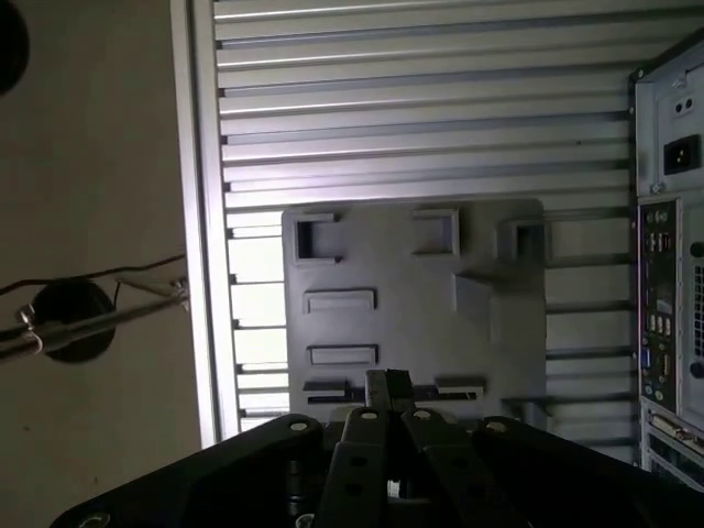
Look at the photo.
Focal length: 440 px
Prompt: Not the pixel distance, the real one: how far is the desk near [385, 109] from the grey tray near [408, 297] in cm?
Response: 15.7

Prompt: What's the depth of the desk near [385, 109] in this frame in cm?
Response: 36.0

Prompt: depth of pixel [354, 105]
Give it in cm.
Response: 36.2

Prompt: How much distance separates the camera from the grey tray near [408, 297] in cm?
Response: 36.0

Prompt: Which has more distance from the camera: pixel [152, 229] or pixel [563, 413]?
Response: pixel [152, 229]

